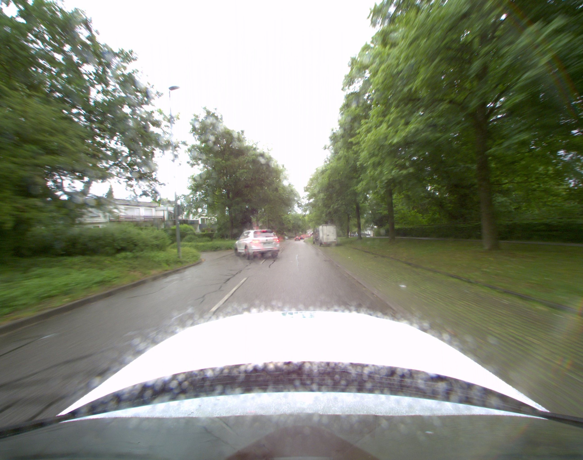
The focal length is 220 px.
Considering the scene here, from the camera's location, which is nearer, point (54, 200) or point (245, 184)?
point (54, 200)

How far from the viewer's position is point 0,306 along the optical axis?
14.2 feet

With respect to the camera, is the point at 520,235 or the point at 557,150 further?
the point at 520,235

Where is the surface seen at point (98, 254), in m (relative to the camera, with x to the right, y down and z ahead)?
(-8.27, 1.08, 9.16)

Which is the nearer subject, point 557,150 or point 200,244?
point 557,150

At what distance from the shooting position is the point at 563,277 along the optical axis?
4.69 m

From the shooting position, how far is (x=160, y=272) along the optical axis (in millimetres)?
8678

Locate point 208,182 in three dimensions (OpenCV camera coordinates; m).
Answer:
(-9.59, -5.07, 23.94)

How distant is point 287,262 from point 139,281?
5.70 meters

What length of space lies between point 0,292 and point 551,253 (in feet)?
45.1

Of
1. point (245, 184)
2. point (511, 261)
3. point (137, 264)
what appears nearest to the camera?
point (511, 261)

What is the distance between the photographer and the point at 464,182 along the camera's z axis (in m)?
10.7

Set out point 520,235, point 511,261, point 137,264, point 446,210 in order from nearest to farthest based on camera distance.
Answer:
point 511,261
point 137,264
point 520,235
point 446,210

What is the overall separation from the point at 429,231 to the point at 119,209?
19.9 meters

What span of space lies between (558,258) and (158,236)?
15.8m

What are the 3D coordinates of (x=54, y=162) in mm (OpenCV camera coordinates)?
(-6951, -1889, 6277)

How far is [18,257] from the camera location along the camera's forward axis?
7542 millimetres

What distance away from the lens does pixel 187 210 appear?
2708 cm

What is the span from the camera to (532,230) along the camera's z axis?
36.8 ft

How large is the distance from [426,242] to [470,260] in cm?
568

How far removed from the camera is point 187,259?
448 inches

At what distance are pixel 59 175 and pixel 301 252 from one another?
12.0 meters

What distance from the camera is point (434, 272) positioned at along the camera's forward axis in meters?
6.86
